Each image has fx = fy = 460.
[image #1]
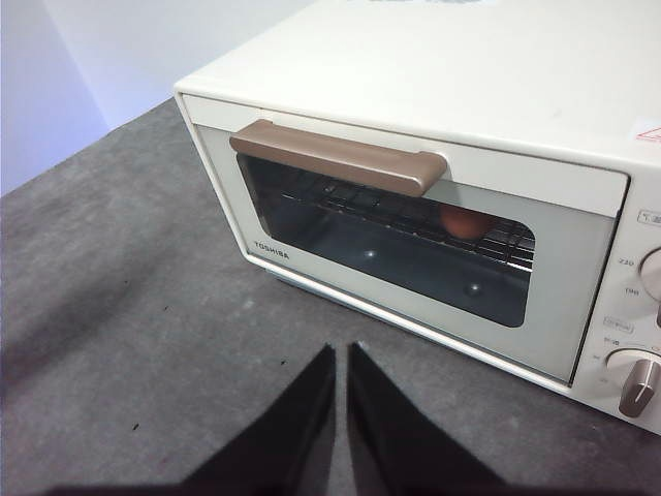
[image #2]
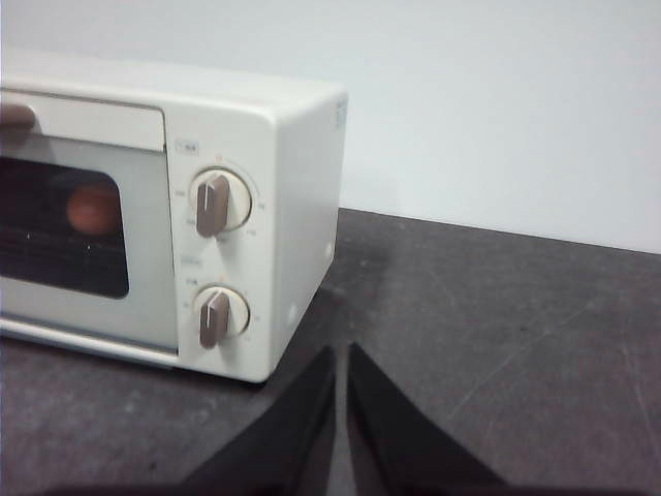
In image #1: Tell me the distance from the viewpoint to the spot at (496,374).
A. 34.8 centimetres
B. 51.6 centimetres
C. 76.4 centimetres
A. 34.8 centimetres
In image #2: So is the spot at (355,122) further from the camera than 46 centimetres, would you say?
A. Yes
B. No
A. Yes
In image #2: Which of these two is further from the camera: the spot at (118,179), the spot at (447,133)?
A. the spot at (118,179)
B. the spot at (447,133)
B. the spot at (447,133)
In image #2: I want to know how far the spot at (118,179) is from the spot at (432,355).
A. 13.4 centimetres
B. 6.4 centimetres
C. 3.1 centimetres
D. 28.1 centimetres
D. 28.1 centimetres
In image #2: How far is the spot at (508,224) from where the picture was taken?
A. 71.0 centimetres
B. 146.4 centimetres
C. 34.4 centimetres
A. 71.0 centimetres
